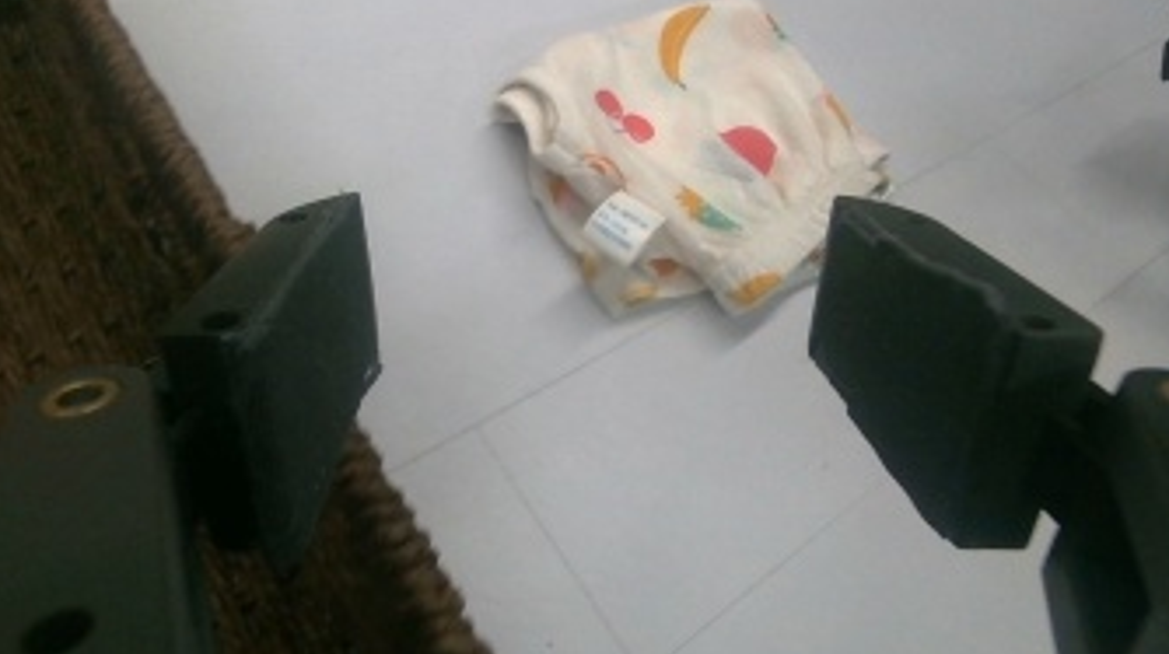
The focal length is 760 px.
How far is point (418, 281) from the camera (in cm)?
27.7
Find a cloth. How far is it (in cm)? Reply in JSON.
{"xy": [680, 113], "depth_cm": 33.5}
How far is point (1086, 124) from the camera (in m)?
0.400
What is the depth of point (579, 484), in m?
0.249
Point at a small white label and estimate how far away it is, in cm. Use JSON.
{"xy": [621, 225], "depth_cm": 26.1}
